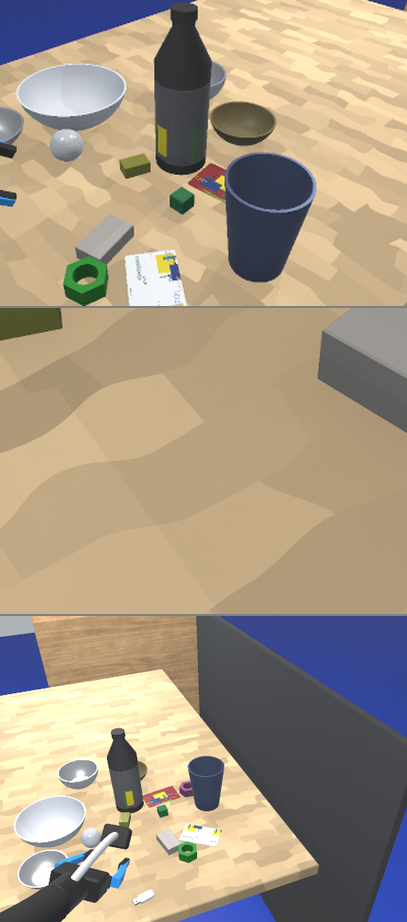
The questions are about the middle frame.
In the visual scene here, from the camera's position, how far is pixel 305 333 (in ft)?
0.634

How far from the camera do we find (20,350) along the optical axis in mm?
198

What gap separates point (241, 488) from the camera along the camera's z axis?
16.0 cm

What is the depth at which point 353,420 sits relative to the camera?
17.1 cm

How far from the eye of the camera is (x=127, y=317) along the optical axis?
20.4cm

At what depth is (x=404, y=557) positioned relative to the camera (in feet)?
0.476

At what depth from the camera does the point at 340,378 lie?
173mm
